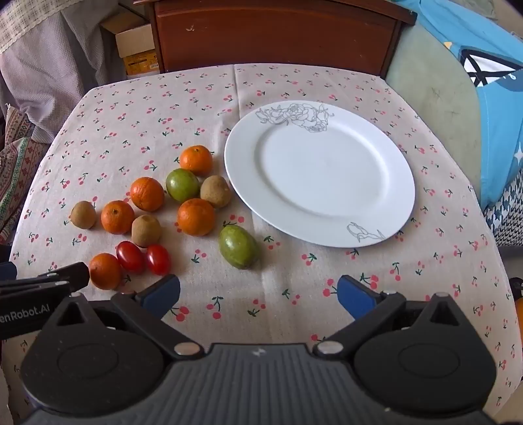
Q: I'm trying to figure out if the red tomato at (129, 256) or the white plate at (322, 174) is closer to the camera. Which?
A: the red tomato
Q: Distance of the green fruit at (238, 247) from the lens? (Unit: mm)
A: about 172 mm
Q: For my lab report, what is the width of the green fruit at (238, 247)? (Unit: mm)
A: about 34 mm
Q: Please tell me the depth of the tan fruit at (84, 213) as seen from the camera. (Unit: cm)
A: about 18.3 cm
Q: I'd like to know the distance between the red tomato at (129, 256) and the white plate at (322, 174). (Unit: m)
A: about 0.191 m
